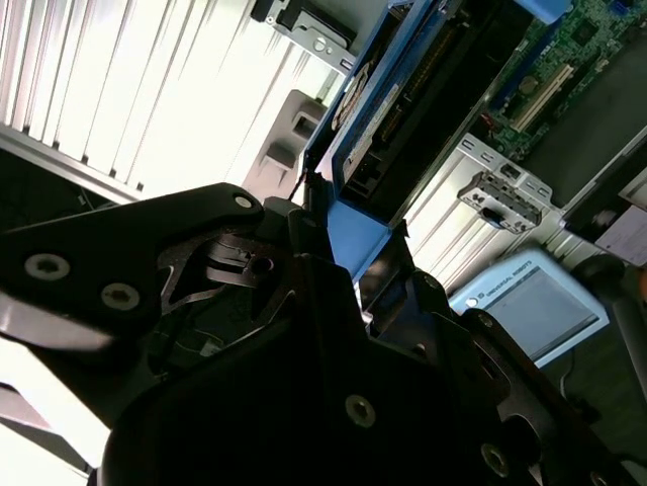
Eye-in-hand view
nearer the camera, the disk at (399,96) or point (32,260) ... Point (32,260).
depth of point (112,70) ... 48.9 cm.
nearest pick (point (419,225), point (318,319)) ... Point (318,319).
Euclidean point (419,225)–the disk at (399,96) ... 47.3 cm.
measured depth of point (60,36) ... 47.1 cm.
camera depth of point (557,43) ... 44.4 cm.
